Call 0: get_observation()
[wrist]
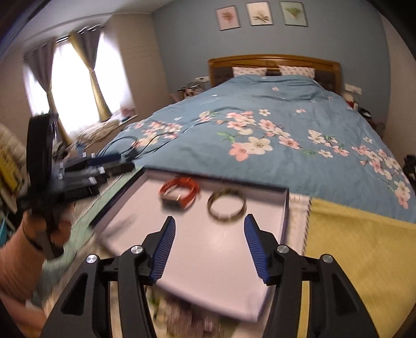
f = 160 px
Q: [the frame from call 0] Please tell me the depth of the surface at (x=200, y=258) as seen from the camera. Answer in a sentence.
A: The image puts the surface at (x=200, y=258) at a depth of 194 mm.
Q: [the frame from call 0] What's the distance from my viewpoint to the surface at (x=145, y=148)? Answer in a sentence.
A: The distance between the lens and the surface at (x=145, y=148) is 737 mm.
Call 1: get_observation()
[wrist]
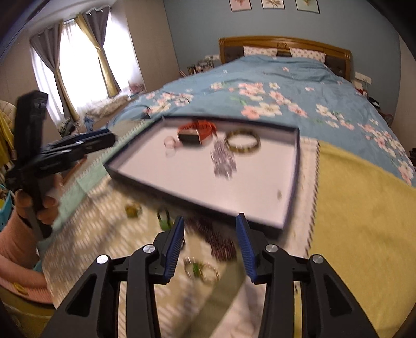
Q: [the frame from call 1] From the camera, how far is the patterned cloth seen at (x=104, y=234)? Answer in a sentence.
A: In camera coordinates, the patterned cloth seen at (x=104, y=234) has a depth of 180 mm.
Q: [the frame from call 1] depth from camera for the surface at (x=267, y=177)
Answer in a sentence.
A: Measured from the camera, the surface at (x=267, y=177) is 205 mm away.
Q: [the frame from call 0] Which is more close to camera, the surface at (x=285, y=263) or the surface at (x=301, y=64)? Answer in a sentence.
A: When the surface at (x=285, y=263) and the surface at (x=301, y=64) are compared by distance to the camera, the closer is the surface at (x=285, y=263).
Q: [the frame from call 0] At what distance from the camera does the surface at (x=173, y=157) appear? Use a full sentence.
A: The distance between the camera and the surface at (x=173, y=157) comes out to 526 mm.
